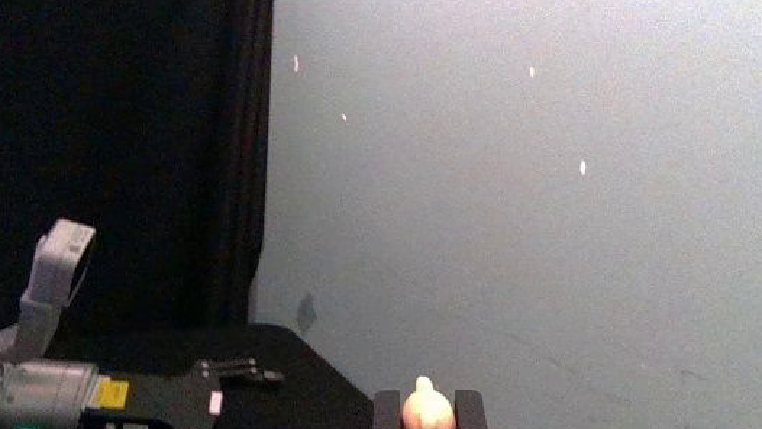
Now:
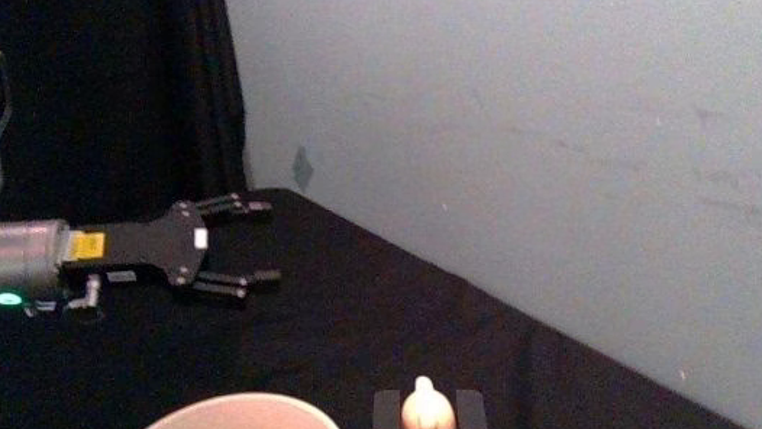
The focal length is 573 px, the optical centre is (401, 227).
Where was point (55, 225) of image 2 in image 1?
[90, 369]
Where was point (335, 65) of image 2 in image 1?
[357, 233]
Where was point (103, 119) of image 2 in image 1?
[129, 233]
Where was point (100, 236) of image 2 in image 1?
[125, 386]
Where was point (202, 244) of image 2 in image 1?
[215, 408]
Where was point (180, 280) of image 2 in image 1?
out of view
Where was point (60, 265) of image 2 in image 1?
[83, 410]
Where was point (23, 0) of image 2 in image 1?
[90, 122]
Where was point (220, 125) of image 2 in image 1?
[236, 255]
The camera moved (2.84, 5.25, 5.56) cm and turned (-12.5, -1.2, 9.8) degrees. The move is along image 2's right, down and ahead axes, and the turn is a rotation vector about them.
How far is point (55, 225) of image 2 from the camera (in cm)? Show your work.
In image 1: (90, 369)
Lens distortion: small
With the camera's turn undone = (90, 369) rotated by (12.5, 1.2, -9.8) degrees = (134, 288)
Shift in x = 134 - 55 = 79 px
Pixels from centre = 134 - 401 = -267 px
Depth = (focal length × move right - pixels from centre × move ahead) / shift = (573 × 2.84 - (-267) × 5.56) / 79 = (1627.32 - (-1484.52)) / 79 = 3111.84 / 79 = 39.4 cm
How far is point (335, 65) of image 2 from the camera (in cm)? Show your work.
In image 1: (357, 233)
Lens distortion: small
With the camera's turn undone = (357, 233) rotated by (12.5, 1.2, -9.8) degrees = (359, 114)
Shift in y = 114 - 65 = 49 px
Pixels from centre = 114 - 227 = -113 px
Depth = (focal length × move down - pixels from centre × move ahead) / shift = (573 × 5.25 - (-113) × 5.56) / 49 = (3008.25 - (-628.28)) / 49 = 3636.53 / 49 = 74.2 cm
